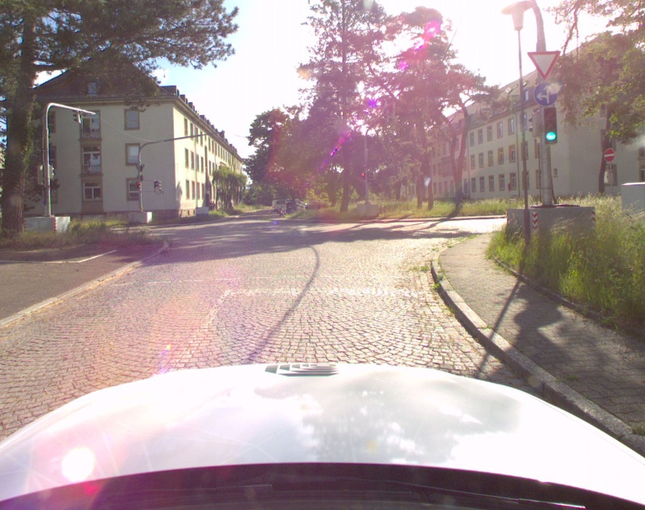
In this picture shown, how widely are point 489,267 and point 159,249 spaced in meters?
10.4

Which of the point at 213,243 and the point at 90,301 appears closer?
the point at 90,301

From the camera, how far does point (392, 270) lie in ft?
31.8

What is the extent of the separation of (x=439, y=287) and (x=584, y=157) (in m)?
45.9

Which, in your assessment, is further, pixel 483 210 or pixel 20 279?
pixel 483 210

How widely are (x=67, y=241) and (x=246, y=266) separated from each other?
932 cm

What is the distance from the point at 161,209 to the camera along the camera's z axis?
42405 millimetres

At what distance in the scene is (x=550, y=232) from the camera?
8.82m

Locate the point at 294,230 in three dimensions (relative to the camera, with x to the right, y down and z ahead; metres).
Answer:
(-1.50, -1.28, 22.65)

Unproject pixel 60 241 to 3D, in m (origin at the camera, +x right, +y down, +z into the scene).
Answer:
(-9.67, -0.48, 15.57)

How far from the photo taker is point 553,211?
10.5 meters

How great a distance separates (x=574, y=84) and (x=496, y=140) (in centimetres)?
5059

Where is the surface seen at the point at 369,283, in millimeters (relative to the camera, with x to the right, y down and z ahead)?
(829, 489, 8120)

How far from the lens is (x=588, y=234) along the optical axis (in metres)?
7.51

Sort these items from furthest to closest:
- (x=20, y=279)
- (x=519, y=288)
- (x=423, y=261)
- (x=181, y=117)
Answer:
(x=181, y=117), (x=423, y=261), (x=20, y=279), (x=519, y=288)

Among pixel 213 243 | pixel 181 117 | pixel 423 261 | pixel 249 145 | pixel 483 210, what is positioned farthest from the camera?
pixel 249 145

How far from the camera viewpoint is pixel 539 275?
7159 mm

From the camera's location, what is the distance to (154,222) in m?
34.3

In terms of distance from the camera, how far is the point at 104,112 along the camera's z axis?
40.8 meters

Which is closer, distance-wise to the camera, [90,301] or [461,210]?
[90,301]

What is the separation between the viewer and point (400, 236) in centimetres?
1776

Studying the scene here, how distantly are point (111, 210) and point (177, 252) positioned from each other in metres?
32.7

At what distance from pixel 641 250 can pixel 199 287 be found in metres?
6.55
